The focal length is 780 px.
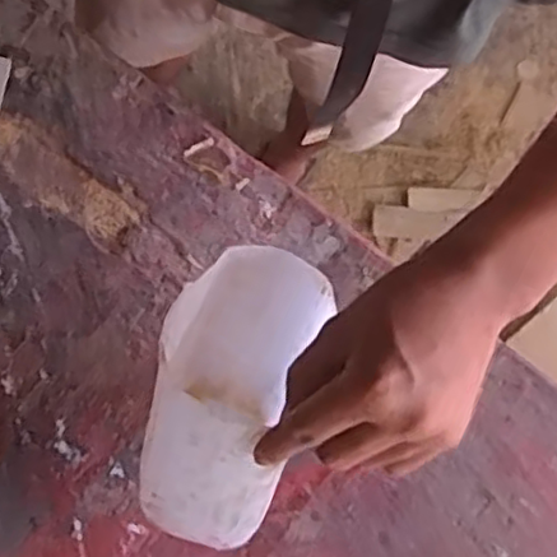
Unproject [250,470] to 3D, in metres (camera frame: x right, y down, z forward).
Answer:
(-0.018, 0.106, 0.445)

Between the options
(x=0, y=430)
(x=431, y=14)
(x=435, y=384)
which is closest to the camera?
(x=435, y=384)

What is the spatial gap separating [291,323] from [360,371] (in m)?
0.177

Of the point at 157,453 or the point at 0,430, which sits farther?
the point at 0,430

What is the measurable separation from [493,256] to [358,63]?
212 mm

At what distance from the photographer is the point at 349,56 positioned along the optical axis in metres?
0.544

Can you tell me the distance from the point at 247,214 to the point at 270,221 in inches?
0.78

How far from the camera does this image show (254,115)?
1.488 meters

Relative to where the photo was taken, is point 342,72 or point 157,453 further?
point 342,72

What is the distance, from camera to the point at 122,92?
2.141 ft

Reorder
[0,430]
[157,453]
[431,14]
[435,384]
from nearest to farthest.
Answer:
1. [435,384]
2. [157,453]
3. [431,14]
4. [0,430]

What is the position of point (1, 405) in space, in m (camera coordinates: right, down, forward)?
(-0.223, 0.102, 0.607)

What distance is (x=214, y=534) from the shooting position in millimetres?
496

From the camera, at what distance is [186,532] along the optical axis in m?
0.503

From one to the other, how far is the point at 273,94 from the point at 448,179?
1.182ft

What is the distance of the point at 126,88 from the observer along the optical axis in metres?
0.654

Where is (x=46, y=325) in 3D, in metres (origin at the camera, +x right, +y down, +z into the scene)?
(-0.191, 0.038, 0.621)

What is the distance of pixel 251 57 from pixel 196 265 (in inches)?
37.81

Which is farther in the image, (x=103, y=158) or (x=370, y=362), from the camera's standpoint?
(x=103, y=158)

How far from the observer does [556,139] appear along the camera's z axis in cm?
40.9

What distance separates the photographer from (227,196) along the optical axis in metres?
0.651

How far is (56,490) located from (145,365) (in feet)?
0.391

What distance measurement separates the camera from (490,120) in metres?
1.545
